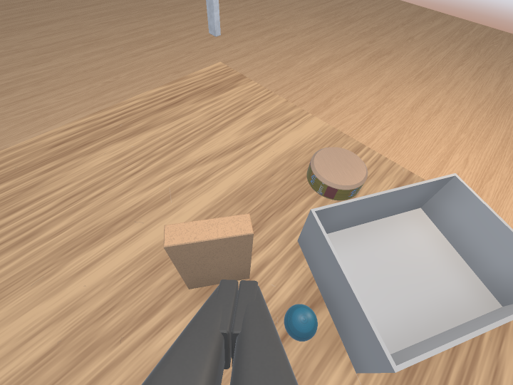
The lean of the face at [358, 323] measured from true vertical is 0°.
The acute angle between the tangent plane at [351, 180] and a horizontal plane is 1°.
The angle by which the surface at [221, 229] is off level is 0°.
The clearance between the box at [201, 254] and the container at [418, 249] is 73 millimeters.
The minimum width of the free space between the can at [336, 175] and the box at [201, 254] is 150 millimeters.
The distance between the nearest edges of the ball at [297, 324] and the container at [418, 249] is 22 millimeters.
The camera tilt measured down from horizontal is 53°.
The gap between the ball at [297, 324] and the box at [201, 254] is 55 millimeters.
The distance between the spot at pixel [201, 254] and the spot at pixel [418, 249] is 285 millimeters.
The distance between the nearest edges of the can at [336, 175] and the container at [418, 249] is 39 millimeters.
